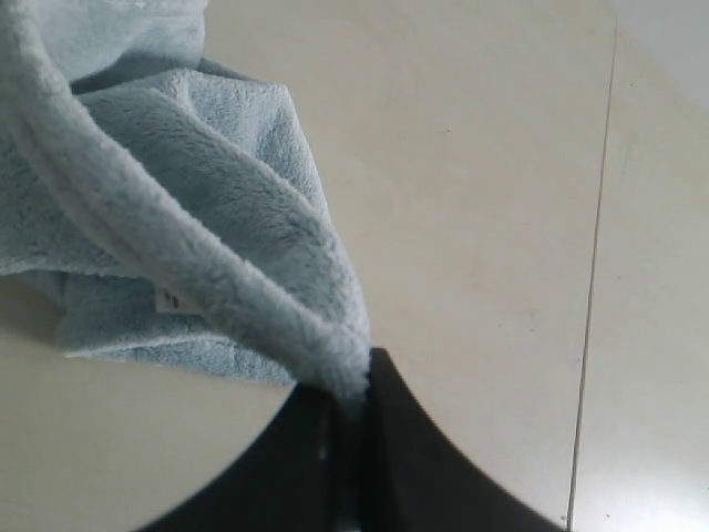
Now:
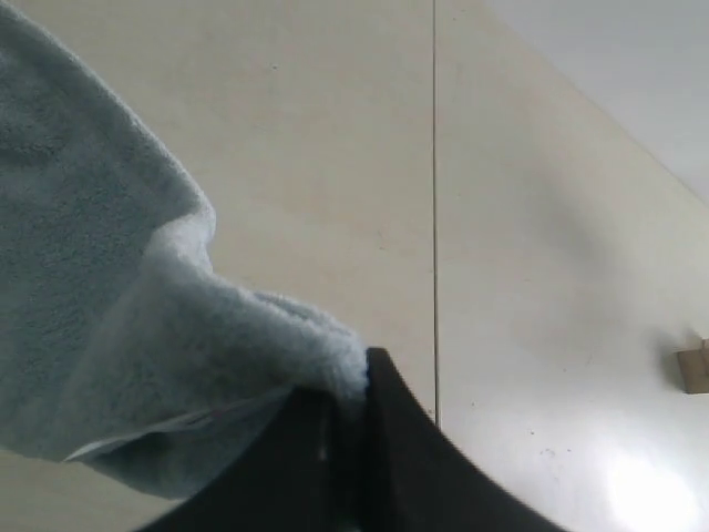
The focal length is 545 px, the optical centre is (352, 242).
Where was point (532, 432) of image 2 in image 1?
out of view
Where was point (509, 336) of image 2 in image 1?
[654, 443]
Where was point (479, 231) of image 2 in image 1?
[634, 320]
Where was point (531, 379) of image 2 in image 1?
[672, 495]
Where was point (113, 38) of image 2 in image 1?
[310, 97]
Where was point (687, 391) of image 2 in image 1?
out of view
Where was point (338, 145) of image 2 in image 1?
[500, 215]
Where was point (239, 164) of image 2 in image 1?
[405, 229]
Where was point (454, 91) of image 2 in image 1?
[624, 163]
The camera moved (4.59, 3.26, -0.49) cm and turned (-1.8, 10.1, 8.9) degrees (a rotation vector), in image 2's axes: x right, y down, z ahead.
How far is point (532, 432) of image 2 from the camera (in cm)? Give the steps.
In image 1: out of view, so can't triangulate
Depth by eye ≈ 51.3 cm
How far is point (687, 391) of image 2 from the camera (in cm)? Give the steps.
In image 1: out of view, so can't triangulate
Depth by eye ≈ 77.9 cm
